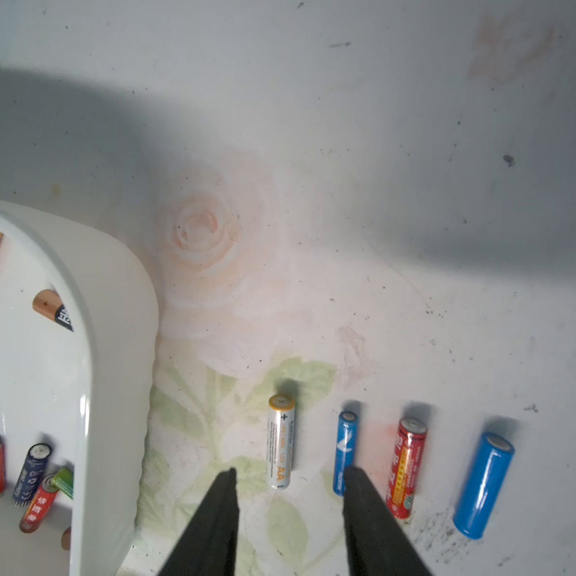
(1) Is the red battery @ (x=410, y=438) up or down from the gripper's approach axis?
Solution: Down.
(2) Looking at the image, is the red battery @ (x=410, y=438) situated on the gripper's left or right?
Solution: Right.
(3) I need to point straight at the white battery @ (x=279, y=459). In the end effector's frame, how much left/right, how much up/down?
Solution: Left 0.1 centimetres and down 6.6 centimetres.
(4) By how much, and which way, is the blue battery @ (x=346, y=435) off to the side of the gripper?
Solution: Right 3.4 centimetres.
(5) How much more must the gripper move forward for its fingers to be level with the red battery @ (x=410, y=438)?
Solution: Roughly 5.2 centimetres.
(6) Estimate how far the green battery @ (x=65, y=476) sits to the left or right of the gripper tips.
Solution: Left 14.9 centimetres.
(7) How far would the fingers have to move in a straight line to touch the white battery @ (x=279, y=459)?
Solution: Roughly 8.9 centimetres.
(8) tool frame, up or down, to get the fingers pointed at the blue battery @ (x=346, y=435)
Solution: Down.
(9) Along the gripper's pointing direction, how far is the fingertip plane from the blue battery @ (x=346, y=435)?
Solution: Roughly 5.9 centimetres.
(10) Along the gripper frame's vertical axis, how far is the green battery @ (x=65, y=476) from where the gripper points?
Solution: Down 11.5 centimetres.
